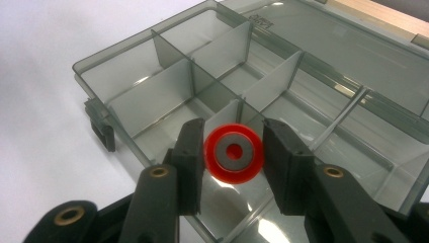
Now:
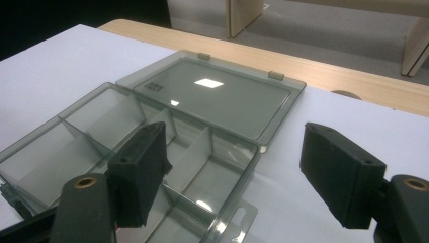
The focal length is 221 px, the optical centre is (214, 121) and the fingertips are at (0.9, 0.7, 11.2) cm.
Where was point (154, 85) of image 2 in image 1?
[261, 19]
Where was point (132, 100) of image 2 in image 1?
[245, 30]
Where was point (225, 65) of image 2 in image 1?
[344, 14]
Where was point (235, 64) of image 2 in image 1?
[360, 14]
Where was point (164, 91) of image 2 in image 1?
[277, 29]
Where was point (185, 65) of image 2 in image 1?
[294, 3]
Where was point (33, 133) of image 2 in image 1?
[123, 43]
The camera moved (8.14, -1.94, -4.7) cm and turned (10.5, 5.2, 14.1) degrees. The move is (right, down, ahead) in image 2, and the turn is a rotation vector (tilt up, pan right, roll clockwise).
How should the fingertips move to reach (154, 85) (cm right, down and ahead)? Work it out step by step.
In image 1: (261, 19)
Lens distortion: small
Corrected for the turn = (261, 19) rotated by (-10.5, -5.2, -14.1) degrees = (219, 60)
Disparity in x = 219 − 154 = 65 px
Pixels from centre = 219 − 214 = 5 px
Depth = (focal length × move right − pixels from centre × move ahead) ÷ disparity = (221 × 8.14 − 5 × (-4.7)) ÷ 65 = (1798.94 − (-23.5)) ÷ 65 = 1822.44 ÷ 65 = 28.0 cm
Right of the camera = (x − centre x) × depth ÷ focal length = (154 − 214) × 28.0 ÷ 221 = -7.6 cm
Down from the camera = (y − centre y) × depth ÷ focal length = (85 − 121) × 28.0 ÷ 221 = -4.6 cm
From the fingertips = (right, down, depth) − fingertips = (-7.6, -4.6, 28.0) − (0.9, 0.7, 11.2) = (-8.5, -5.3, 16.8) cm
Would closing now pinch that exact spot? no
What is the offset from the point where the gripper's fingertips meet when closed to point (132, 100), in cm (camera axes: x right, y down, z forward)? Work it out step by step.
In image 1: (245, 30)
Lens distortion: small
Corrected for the turn = (245, 30) rotated by (-10.5, -5.2, -14.1) degrees = (207, 72)
Disparity in x = 207 − 132 = 75 px
Pixels from centre = 207 − 214 = -7 px
Depth = (focal length × move right − pixels from centre × move ahead) ÷ disparity = (221 × 8.14 − (-7) × (-4.7)) ÷ 75 = (1798.94 − 32.9) ÷ 75 = 1766.04 ÷ 75 = 23.5 cm
Right of the camera = (x − centre x) × depth ÷ focal length = (132 − 214) × 23.5 ÷ 221 = -8.7 cm
Down from the camera = (y − centre y) × depth ÷ focal length = (100 − 121) × 23.5 ÷ 221 = -2.2 cm
From the fingertips = (right, down, depth) − fingertips = (-8.7, -2.2, 23.5) − (0.9, 0.7, 11.2) = (-9.6, -2.9, 12.3) cm
Would closing now pinch that exact spot? no
